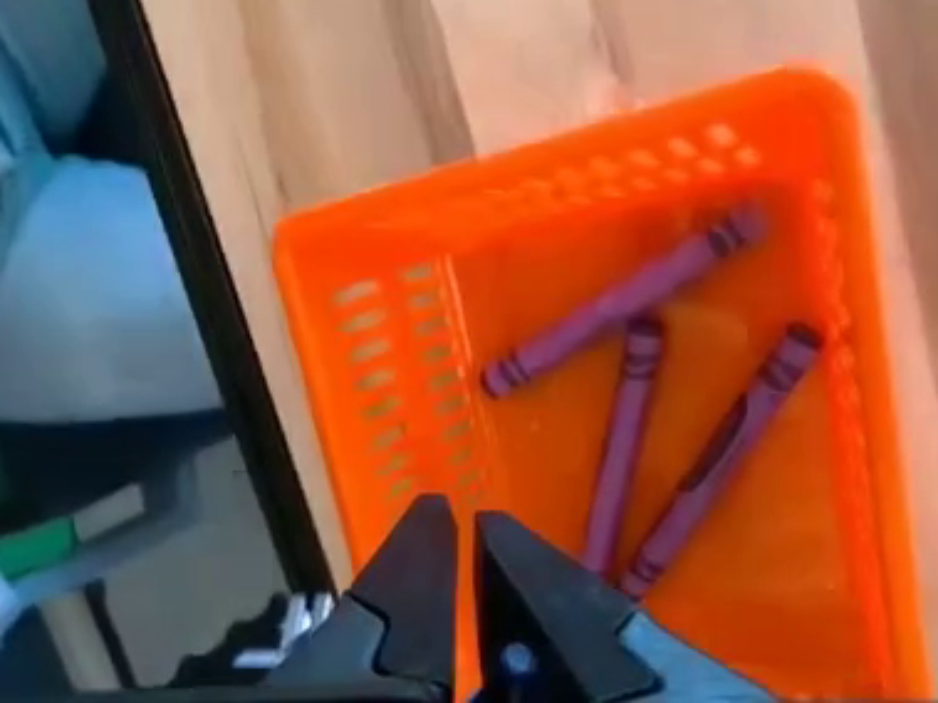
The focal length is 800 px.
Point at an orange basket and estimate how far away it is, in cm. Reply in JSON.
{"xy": [444, 263], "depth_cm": 21.3}
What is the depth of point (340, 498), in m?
0.18
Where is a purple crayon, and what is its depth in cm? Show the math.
Position in the image: (733, 231)
Edges: (485, 390), (762, 213)
Span in pixels = √((762 - 485)² + (390 - 213)²) = 329 px
True span ≈ 8.0 cm
Distance = focal length · true span / span in pixels = 800 · 8.0 / 329 = 19.5 cm
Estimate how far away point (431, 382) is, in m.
0.21
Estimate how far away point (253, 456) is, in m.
0.28
